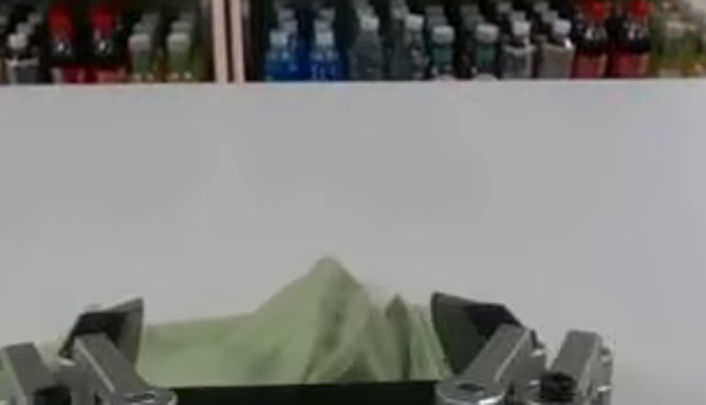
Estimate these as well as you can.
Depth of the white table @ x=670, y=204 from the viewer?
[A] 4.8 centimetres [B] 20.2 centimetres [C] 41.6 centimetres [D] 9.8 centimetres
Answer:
C
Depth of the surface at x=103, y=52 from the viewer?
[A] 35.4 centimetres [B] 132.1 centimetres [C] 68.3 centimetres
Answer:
B
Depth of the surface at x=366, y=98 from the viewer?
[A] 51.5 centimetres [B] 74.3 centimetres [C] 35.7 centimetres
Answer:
A
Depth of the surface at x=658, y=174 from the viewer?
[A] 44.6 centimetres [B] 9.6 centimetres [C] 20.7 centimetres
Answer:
A
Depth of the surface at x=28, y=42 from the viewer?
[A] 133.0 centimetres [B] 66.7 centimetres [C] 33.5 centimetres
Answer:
A
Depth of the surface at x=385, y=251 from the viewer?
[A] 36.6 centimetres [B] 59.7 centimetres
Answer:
A
